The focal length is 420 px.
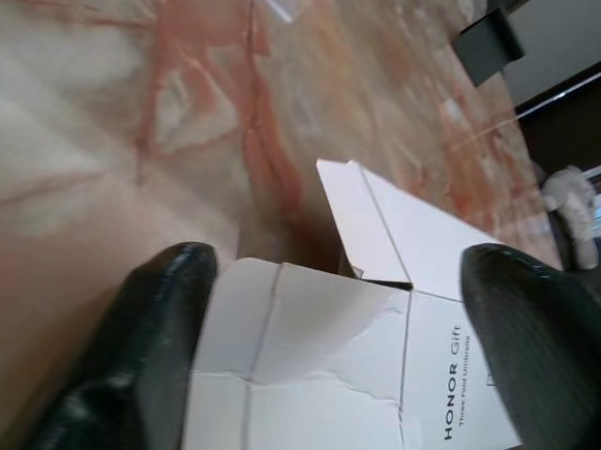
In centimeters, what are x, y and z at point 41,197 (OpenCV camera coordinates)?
(-5.9, -0.6, 9.6)

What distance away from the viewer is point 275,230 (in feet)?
0.496

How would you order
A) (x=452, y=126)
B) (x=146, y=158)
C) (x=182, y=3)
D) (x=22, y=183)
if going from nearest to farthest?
(x=22, y=183) < (x=146, y=158) < (x=182, y=3) < (x=452, y=126)

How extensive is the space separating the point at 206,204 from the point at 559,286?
97 millimetres

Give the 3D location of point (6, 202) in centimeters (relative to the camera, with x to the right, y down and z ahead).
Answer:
(-6.3, -0.5, 9.0)

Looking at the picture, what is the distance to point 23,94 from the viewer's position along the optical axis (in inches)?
3.98

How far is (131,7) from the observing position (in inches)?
5.50

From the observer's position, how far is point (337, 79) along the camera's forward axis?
23.5 cm

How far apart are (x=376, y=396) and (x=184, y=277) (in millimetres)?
72

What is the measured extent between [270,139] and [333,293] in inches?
2.99

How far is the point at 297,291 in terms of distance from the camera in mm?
117

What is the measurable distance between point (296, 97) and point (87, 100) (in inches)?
4.02

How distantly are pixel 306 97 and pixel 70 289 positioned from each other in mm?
144

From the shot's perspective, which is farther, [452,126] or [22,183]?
[452,126]

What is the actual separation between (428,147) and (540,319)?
25.2 cm

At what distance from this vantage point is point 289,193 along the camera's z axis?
0.165 metres

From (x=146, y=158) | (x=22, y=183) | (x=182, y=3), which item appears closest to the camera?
(x=22, y=183)

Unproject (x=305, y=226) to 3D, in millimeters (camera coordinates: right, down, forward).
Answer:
(2, 0, 165)

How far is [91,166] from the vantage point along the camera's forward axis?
0.107 metres

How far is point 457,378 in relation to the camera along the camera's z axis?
0.475 ft

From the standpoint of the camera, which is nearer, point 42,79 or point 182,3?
point 42,79

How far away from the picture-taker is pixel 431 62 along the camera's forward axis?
0.397 m
